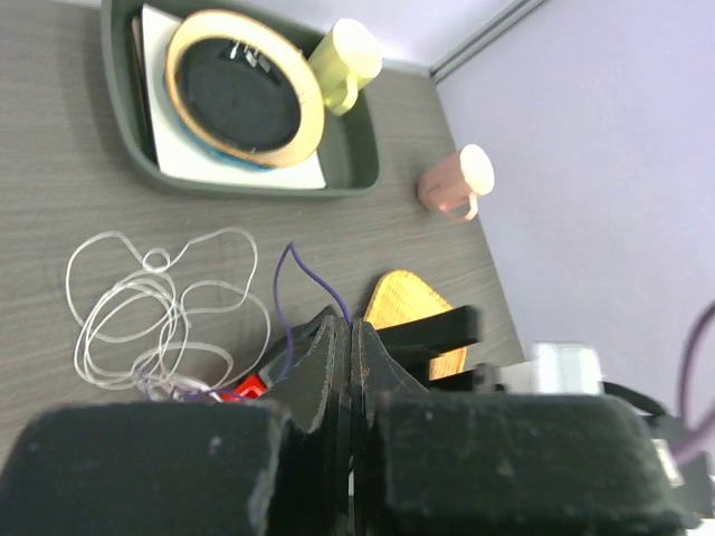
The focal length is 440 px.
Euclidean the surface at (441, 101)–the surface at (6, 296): 84.4 centimetres.
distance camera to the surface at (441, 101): 94.7 centimetres.
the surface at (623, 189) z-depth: 72.1 centimetres.
